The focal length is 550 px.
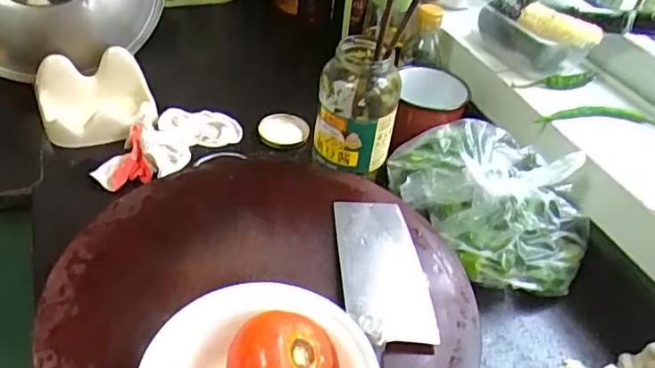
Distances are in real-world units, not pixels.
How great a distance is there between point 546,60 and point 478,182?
221 mm

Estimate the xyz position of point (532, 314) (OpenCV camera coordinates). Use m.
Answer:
(0.205, 0.131, 0.553)

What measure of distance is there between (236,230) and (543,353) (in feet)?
1.019

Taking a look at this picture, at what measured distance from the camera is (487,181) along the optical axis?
0.544 metres

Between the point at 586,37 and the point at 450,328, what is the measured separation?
0.364 m

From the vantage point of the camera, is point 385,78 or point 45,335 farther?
point 385,78

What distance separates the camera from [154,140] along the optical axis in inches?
24.58

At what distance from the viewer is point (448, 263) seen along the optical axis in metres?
0.534

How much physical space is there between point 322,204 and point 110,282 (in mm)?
215

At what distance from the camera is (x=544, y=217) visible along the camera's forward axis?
0.522 metres

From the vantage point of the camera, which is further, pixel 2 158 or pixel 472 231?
pixel 2 158

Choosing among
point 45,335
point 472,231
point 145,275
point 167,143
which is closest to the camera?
point 45,335

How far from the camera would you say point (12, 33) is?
69.2 centimetres

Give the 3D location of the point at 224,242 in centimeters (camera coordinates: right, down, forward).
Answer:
(-9.9, 5.6, 53.1)

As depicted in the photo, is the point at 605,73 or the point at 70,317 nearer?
the point at 70,317

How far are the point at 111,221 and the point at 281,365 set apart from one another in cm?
25.1

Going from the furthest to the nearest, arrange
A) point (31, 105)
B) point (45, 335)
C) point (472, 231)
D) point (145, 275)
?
point (31, 105)
point (472, 231)
point (145, 275)
point (45, 335)

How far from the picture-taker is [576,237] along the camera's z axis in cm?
55.9

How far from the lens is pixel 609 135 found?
2.031 ft

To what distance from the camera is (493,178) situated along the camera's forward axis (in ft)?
1.797

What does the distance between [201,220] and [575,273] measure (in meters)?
0.382

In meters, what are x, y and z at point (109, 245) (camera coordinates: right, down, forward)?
(-0.201, 0.056, 0.508)

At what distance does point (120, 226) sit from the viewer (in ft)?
1.714
